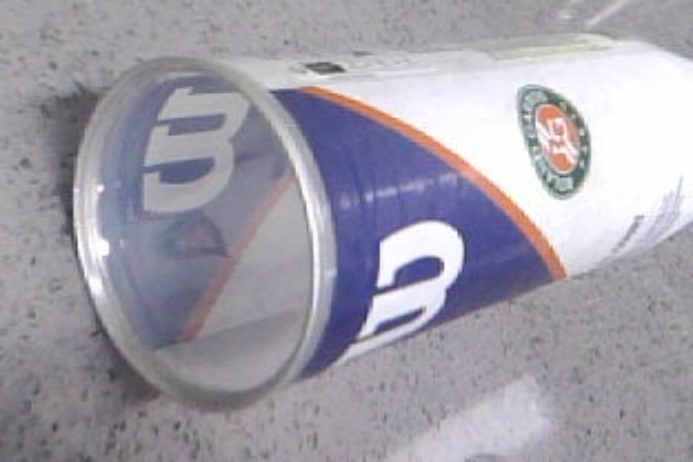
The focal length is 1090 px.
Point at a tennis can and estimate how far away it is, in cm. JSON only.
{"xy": [263, 232], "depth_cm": 29.3}
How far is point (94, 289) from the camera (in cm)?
25.1
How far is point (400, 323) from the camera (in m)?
0.234
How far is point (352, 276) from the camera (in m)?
0.211
